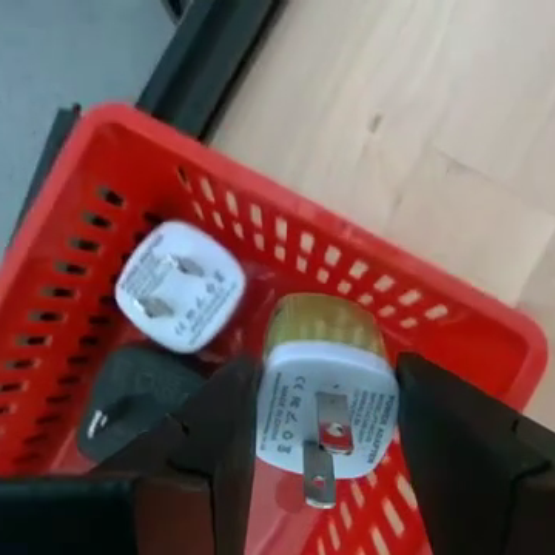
**Question:** will need to grip the white plug adapter at x=184, y=279, how wide is it
**Answer:** Approx. 2.9 centimeters.

**Question:** For this photo, is the white charger block at x=310, y=367 or the white plug adapter at x=184, y=279 closer to the camera?
**Answer:** The white charger block.

